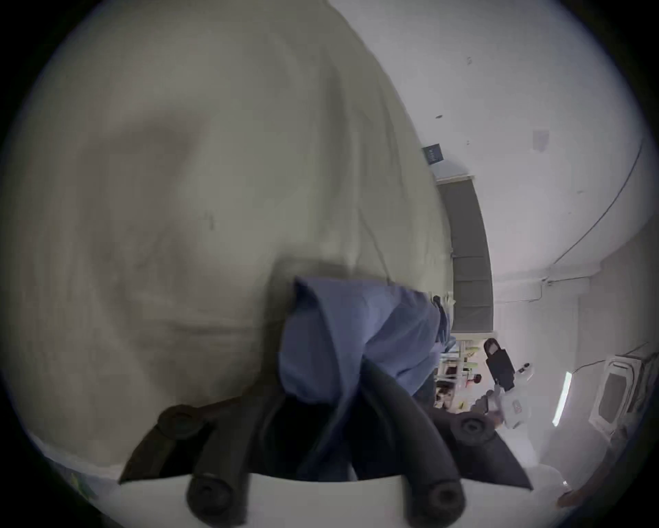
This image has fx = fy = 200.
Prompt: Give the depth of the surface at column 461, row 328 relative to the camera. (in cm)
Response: I'd say 97.0 centimeters.

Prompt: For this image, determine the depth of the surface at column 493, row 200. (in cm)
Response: About 139.6 centimeters.

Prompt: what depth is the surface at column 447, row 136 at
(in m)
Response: Close to 0.947 meters.

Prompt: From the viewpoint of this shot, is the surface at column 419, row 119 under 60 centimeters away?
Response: no

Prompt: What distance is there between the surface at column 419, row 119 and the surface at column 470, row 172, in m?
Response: About 0.679 meters, straight-line.

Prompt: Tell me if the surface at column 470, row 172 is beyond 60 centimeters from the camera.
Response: yes

